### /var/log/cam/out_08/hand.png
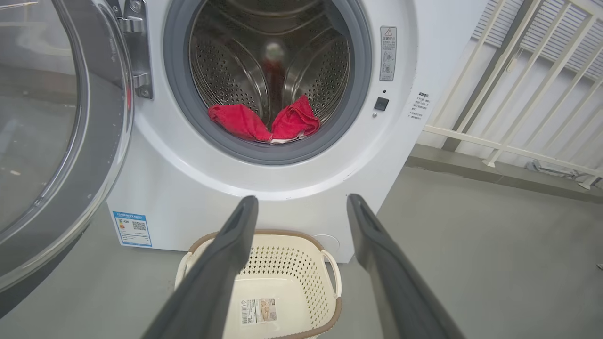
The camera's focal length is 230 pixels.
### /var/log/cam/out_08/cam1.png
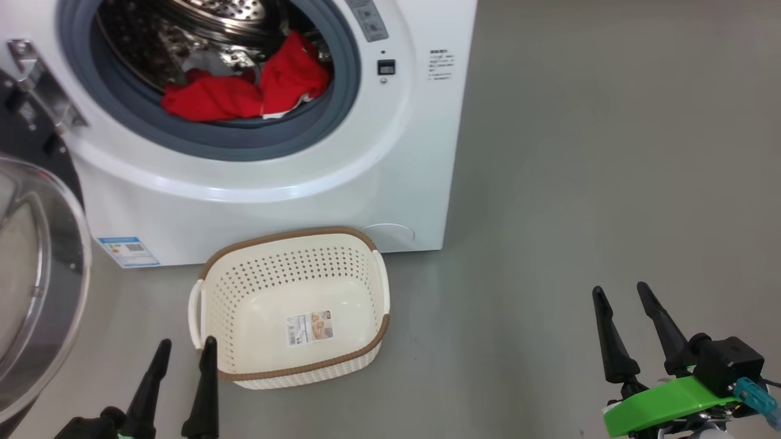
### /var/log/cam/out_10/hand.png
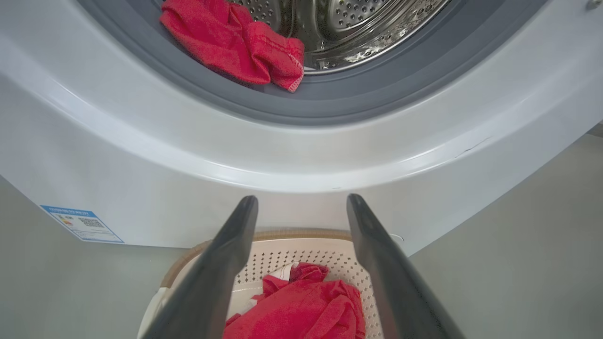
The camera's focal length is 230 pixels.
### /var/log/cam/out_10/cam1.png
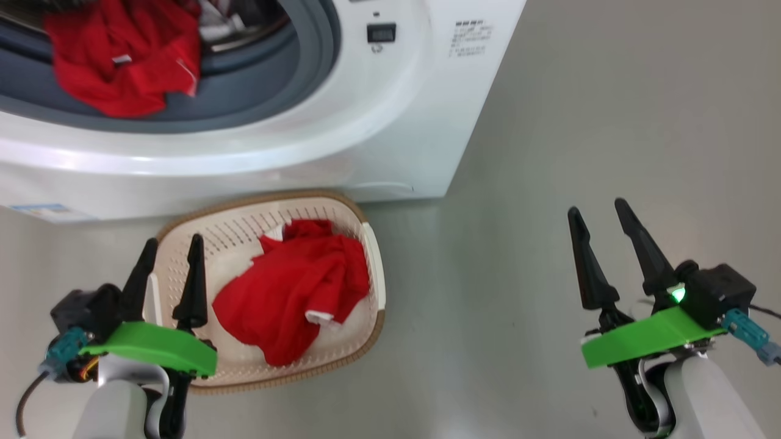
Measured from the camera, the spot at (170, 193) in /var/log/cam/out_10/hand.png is two hundred sixty-three millimetres away.
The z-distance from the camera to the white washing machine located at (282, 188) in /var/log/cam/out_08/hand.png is four hundred ninety-seven millimetres.
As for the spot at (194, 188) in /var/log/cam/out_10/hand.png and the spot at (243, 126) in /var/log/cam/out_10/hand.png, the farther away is the spot at (194, 188) in /var/log/cam/out_10/hand.png.
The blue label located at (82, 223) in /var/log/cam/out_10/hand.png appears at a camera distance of three hundred twenty-three millimetres.
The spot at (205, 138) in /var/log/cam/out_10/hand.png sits two hundred twenty-four millimetres from the camera.
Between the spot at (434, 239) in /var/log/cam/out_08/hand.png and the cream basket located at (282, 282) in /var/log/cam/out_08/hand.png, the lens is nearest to the cream basket located at (282, 282) in /var/log/cam/out_08/hand.png.
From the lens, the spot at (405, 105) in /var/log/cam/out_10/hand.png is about one hundred ninety-nine millimetres away.
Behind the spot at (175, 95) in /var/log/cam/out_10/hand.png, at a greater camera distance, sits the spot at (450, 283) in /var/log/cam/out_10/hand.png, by two hundred fifty-seven millimetres.
